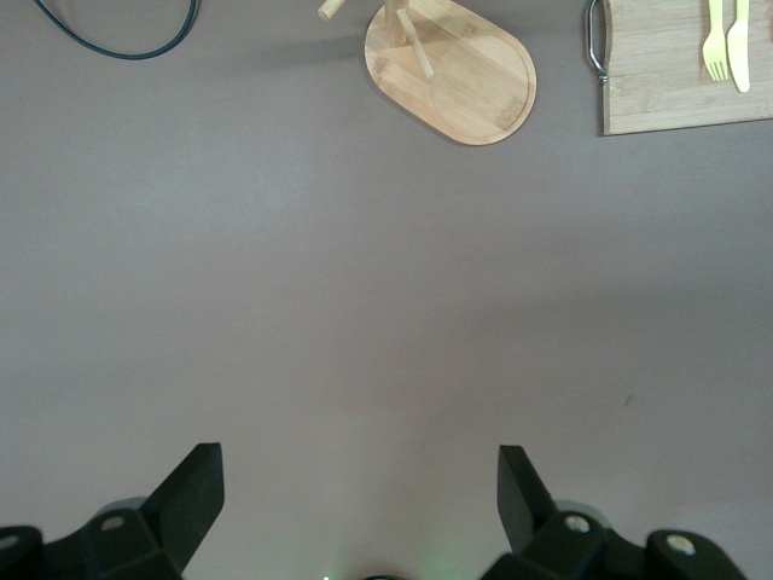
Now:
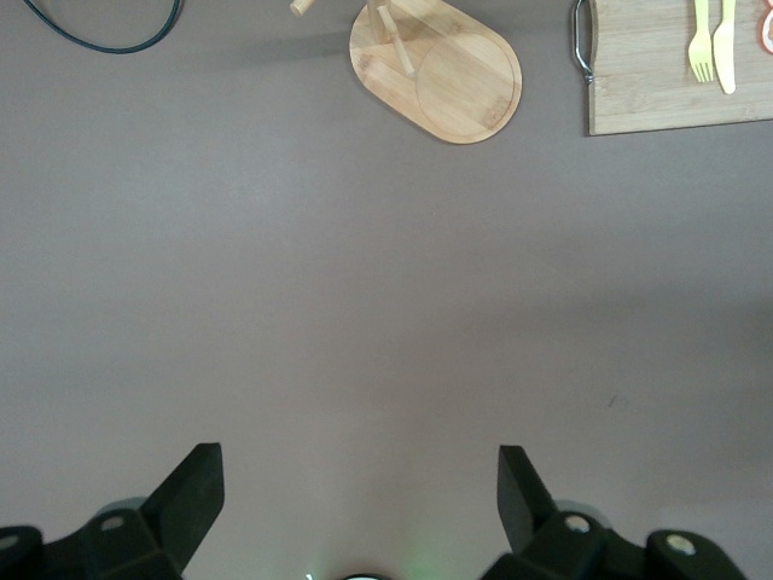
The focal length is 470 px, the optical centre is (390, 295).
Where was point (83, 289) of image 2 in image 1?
[100, 294]
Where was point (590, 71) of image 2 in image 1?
[604, 72]
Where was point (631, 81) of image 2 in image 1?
[645, 81]
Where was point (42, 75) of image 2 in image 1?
[59, 82]
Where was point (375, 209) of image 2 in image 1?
[390, 211]
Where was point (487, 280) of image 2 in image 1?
[503, 281]
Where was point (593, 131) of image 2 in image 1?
[608, 131]
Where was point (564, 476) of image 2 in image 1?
[581, 476]
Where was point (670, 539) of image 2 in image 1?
on the gripper
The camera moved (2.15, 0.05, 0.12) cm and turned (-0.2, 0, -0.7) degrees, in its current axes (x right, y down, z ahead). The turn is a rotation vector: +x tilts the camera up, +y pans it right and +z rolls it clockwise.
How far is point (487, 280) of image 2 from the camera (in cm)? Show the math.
Match in image 1: (503, 281)
Lens distortion: small
Corrected for the turn = (503, 281) rotated by (0.2, 0, 0.7) degrees = (503, 281)
Parallax in x = 503 - 487 = 16 px
Pixels from centre = 503 - 390 = 113 px
Depth = (focal length * move right - pixels from centre * move ahead) / parallax = (470 * 2.15 - 113 * 0.12) / 16 = (1010.5 - 13.56) / 16 = 996.94 / 16 = 62.3 cm
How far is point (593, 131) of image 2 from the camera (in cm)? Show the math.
Match in image 1: (608, 131)
Lens distortion: small
Corrected for the turn = (608, 131) rotated by (0.2, 0, 0.7) degrees = (610, 132)
Parallax in x = 610 - 593 = 17 px
Pixels from centre = 610 - 390 = 220 px
Depth = (focal length * move right - pixels from centre * move ahead) / parallax = (470 * 2.15 - 220 * 0.12) / 17 = (1010.5 - 26.4) / 17 = 984.1 / 17 = 57.9 cm
